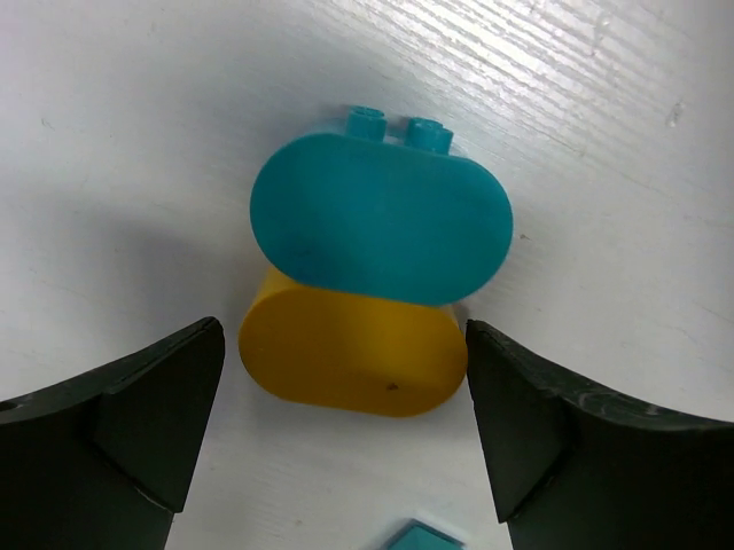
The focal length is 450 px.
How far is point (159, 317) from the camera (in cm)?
15.5
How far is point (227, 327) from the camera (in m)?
0.157
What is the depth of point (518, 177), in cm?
13.3
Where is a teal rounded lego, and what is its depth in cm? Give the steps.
Pixel: (358, 212)
Edges: (256, 180), (512, 230)
Span in pixels = √((512 − 256)² + (230 − 180)²) = 261 px
Real span ≈ 6.0 cm
Distance from the camera = focal length × real span / span in pixels = 450 × 6.0 / 261 = 10.3 cm
